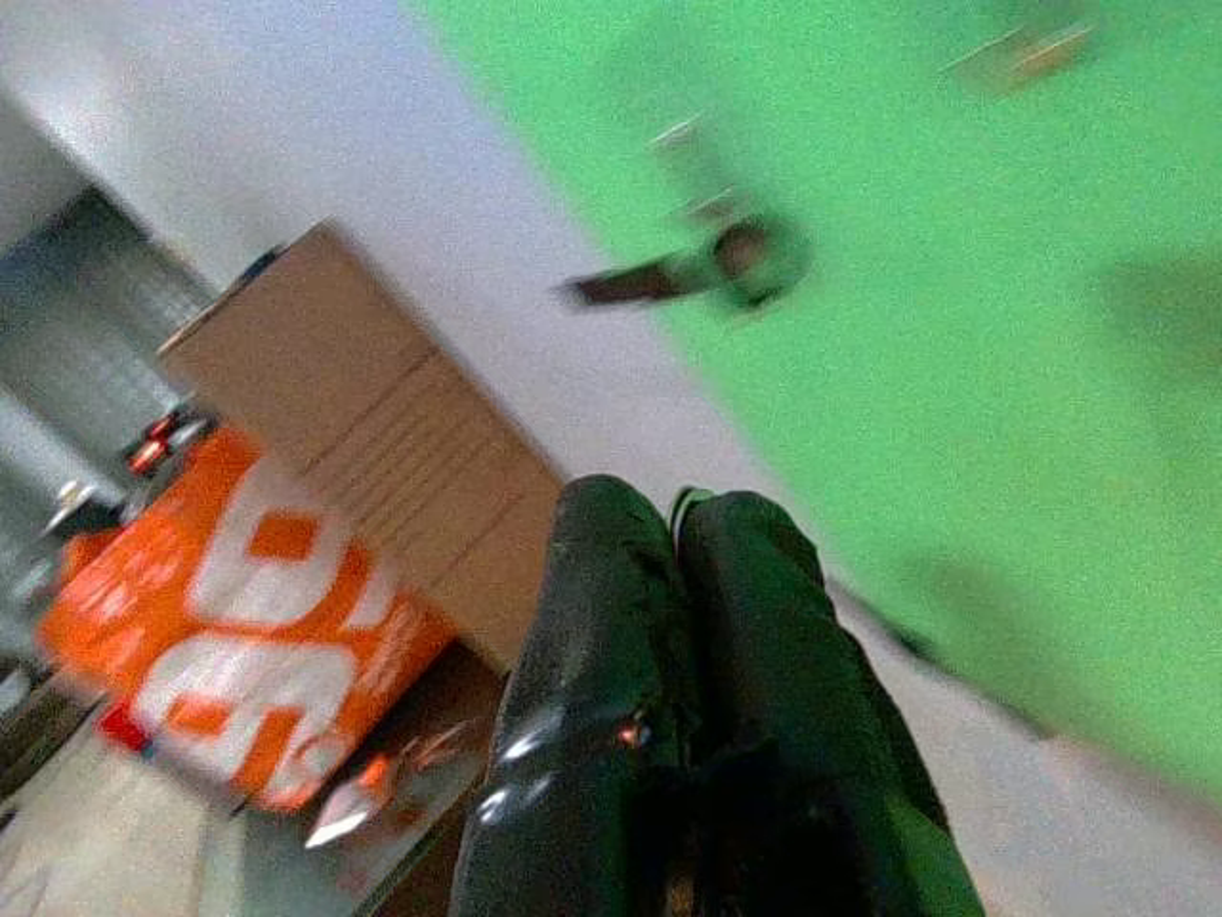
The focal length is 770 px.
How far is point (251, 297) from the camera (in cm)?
61.3
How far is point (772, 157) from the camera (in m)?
0.192
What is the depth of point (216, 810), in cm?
86.6
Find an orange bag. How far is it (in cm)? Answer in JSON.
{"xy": [256, 639], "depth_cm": 74.7}
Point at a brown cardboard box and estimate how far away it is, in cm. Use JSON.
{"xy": [346, 419], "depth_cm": 64.4}
